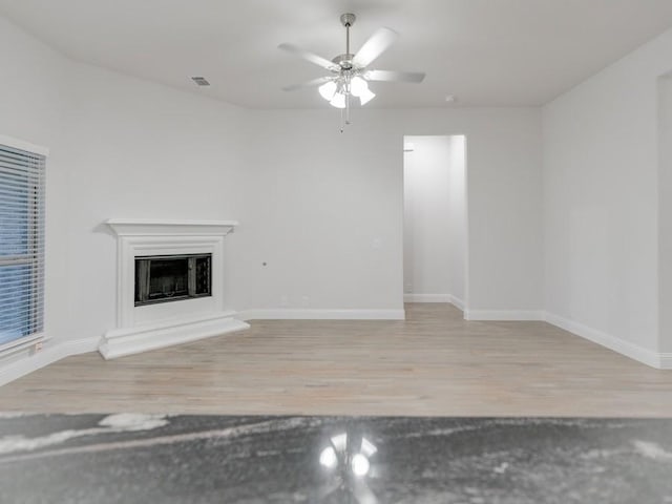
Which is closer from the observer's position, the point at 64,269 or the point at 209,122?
the point at 64,269

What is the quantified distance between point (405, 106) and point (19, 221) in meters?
4.61

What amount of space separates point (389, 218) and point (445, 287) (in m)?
2.28

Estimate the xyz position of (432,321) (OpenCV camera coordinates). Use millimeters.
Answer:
(1329, 966, 5508)

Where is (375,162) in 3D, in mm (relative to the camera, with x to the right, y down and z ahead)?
(560, -1278, 5668)

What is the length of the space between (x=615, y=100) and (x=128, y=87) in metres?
5.21

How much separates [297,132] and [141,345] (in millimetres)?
3413

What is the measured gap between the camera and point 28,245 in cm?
356

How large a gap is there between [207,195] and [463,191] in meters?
3.85

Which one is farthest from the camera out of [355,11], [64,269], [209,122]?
[209,122]

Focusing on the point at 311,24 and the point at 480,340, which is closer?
the point at 311,24

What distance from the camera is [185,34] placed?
139 inches

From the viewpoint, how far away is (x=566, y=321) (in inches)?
197

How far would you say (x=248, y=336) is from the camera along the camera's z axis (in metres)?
4.68

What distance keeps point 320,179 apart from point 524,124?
293 cm

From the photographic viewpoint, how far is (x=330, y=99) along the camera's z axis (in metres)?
3.47

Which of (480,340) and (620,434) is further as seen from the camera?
(480,340)

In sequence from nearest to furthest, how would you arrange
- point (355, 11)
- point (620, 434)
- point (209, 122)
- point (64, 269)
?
point (620, 434) → point (355, 11) → point (64, 269) → point (209, 122)

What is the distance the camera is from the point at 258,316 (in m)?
5.63

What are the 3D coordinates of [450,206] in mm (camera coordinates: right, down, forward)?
(2057, -817, 7125)

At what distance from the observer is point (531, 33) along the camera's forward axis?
11.5 ft

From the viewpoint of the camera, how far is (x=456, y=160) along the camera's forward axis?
679 cm

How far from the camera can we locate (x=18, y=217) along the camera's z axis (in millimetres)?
3449
